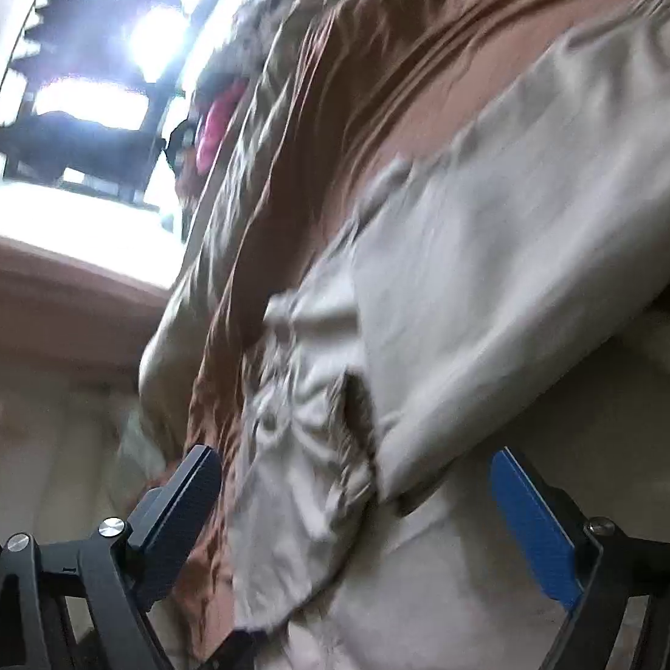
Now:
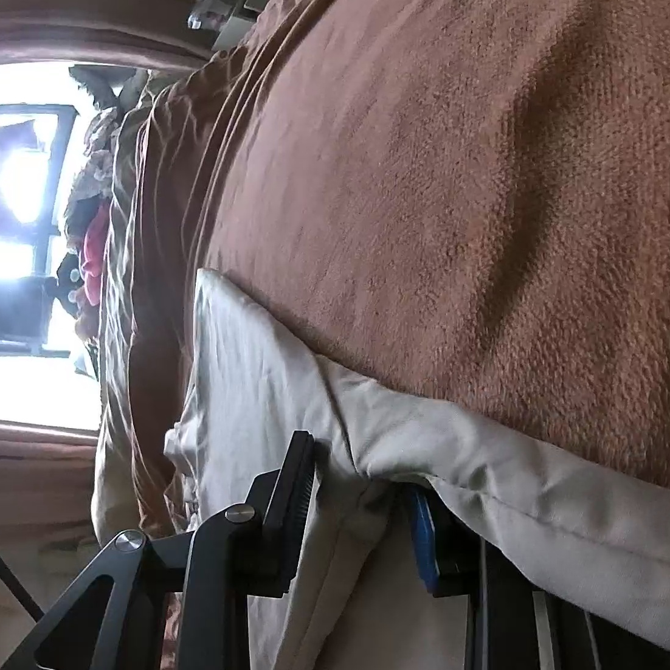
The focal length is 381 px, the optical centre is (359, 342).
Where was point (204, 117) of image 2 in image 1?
[395, 34]
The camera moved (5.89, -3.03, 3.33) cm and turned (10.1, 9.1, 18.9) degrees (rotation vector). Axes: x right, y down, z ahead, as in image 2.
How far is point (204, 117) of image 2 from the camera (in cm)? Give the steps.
Match in image 1: (395, 34)
Lens distortion: too large to triangulate
Depth by eye: about 37.7 cm
